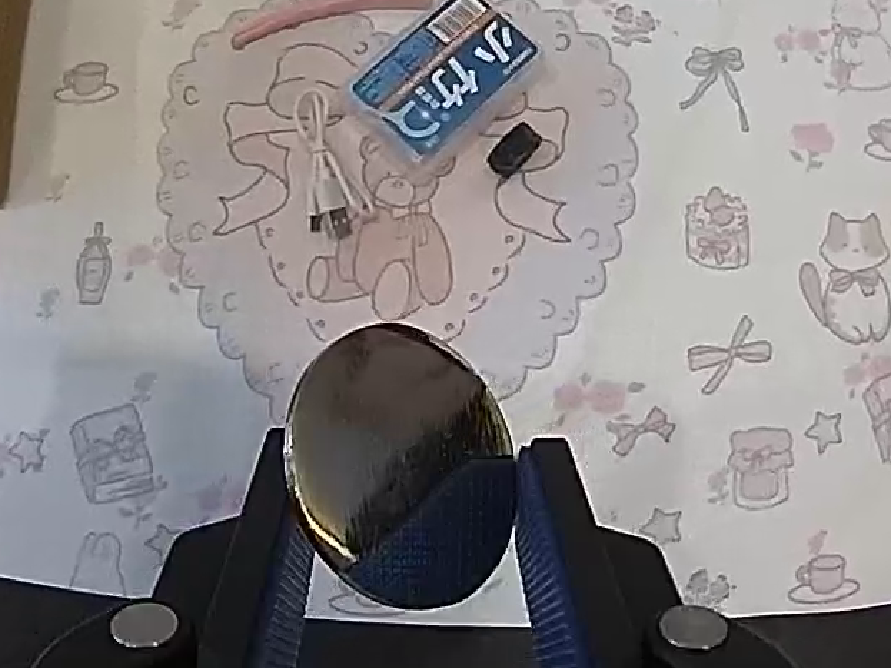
**The blue packet near (x=441, y=75): how wide, in mm? A rough figure will do. Number only.**
50

**Please, the length of the blue packet near (x=441, y=75), in mm? A rough figure will do. Number only.**
74

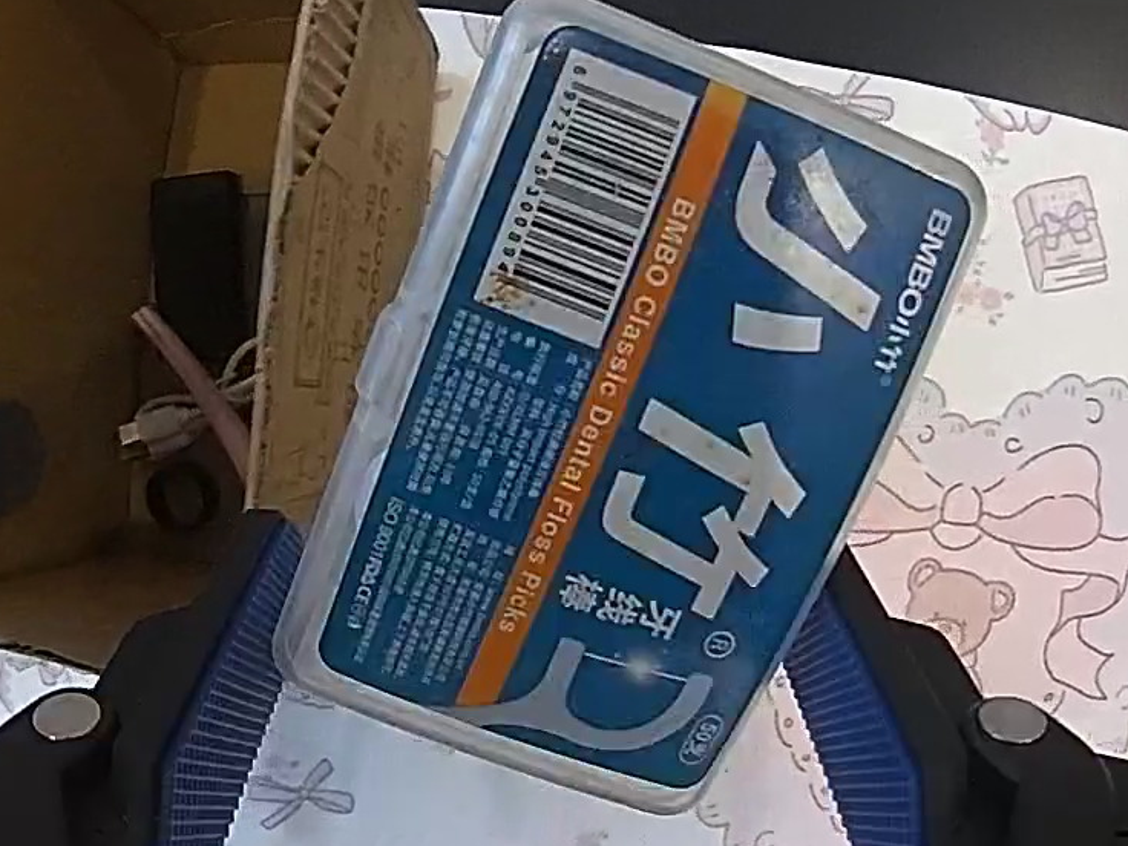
**The blue label near (x=695, y=291): how wide, in mm? A rough figure will do. Number only.**
47

